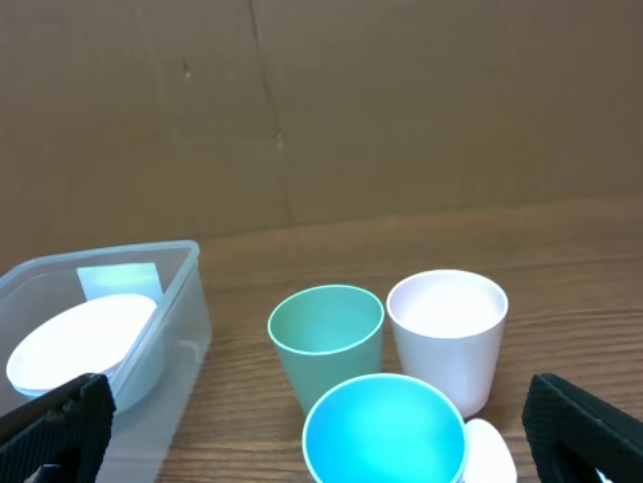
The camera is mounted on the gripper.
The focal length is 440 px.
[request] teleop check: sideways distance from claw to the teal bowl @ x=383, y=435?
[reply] 3.9 cm to the right
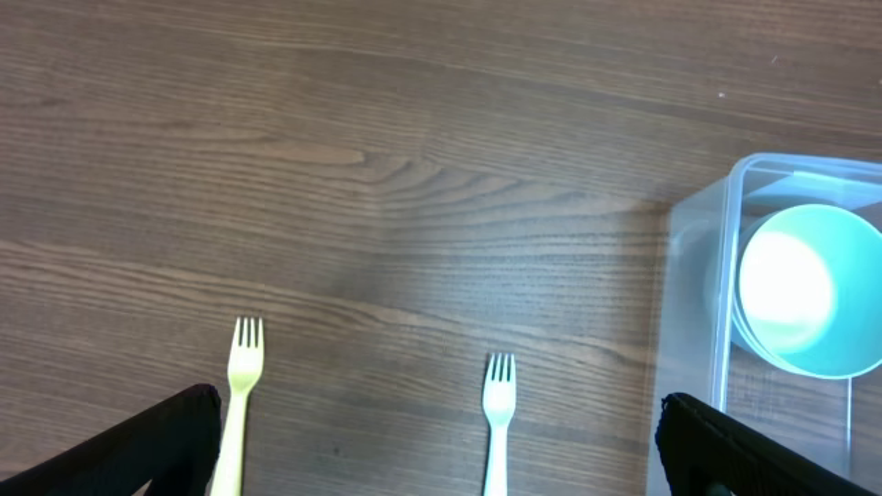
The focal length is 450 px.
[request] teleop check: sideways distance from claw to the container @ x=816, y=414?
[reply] 30.4 cm to the right
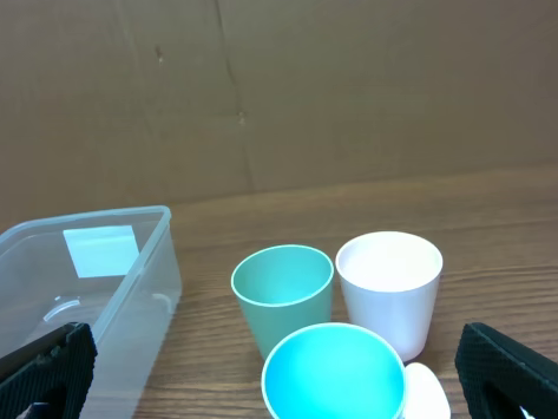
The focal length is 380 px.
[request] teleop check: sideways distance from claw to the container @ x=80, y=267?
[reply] 21.6 cm to the left
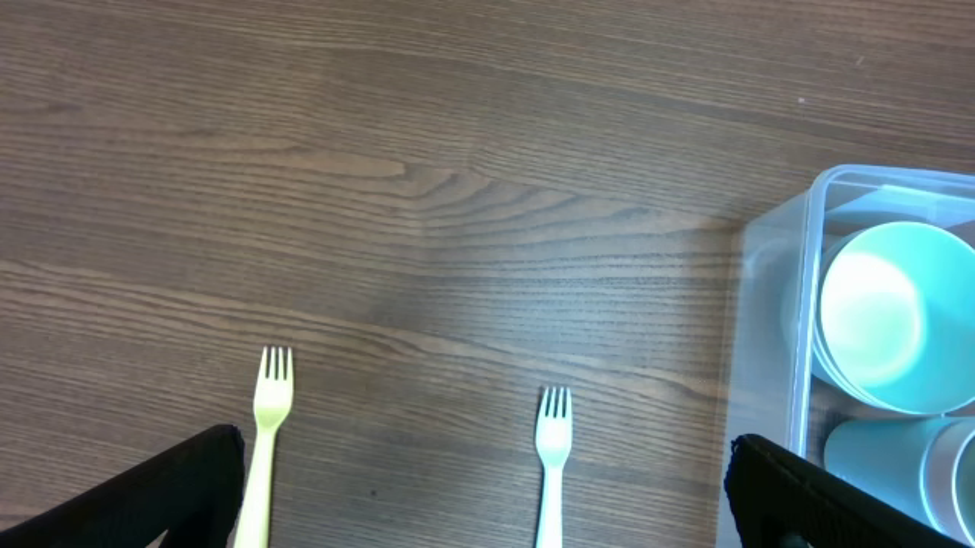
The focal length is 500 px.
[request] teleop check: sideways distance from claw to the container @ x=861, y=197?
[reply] 23.2 cm to the right
